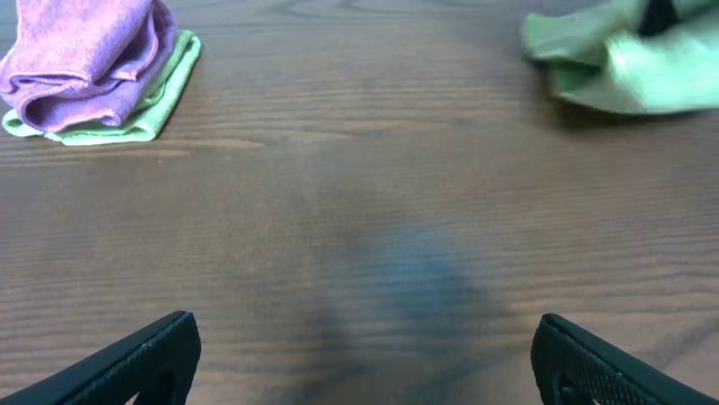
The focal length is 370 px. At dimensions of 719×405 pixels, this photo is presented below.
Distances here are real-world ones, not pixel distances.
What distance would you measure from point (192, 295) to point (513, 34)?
0.413 meters

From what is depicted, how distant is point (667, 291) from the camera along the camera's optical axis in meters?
0.218

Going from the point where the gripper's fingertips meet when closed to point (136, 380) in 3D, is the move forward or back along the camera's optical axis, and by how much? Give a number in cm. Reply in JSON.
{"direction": "back", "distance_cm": 2.4}

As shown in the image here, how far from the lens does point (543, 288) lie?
22.1 cm

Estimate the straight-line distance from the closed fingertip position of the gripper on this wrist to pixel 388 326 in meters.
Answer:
0.121

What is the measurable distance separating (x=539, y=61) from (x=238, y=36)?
0.331 m

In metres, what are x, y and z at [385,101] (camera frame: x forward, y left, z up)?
(0.336, -0.022, 0.093)

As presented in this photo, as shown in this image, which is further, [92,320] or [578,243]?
[578,243]

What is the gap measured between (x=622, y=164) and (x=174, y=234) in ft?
1.111

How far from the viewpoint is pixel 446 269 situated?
231mm

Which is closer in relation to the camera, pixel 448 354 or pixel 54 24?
pixel 448 354

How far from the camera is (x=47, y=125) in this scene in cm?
27.9

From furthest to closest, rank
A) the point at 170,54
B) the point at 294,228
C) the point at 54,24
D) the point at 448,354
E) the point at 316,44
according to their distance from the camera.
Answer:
the point at 316,44 > the point at 170,54 > the point at 54,24 > the point at 294,228 > the point at 448,354

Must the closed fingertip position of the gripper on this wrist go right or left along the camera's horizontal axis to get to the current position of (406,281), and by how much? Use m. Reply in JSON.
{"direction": "right", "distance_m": 0.028}

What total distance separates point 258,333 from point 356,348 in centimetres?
5.7

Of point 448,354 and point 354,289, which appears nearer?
point 448,354

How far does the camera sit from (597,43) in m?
0.303

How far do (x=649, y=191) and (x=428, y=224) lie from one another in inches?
6.60

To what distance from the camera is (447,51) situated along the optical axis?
0.389 metres

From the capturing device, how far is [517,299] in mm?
217

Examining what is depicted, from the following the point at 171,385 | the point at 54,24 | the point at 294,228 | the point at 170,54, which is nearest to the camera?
the point at 171,385

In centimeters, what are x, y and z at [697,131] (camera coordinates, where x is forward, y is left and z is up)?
(30.5, -28.2, 6.1)

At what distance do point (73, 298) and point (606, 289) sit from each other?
32.7cm

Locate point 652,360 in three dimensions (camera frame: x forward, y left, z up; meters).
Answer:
(0.194, -0.156, -0.084)

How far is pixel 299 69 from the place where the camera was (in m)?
0.374

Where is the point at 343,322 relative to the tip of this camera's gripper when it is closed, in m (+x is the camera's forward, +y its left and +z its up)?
(0.116, 0.010, -0.035)

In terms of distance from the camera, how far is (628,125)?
0.311 m
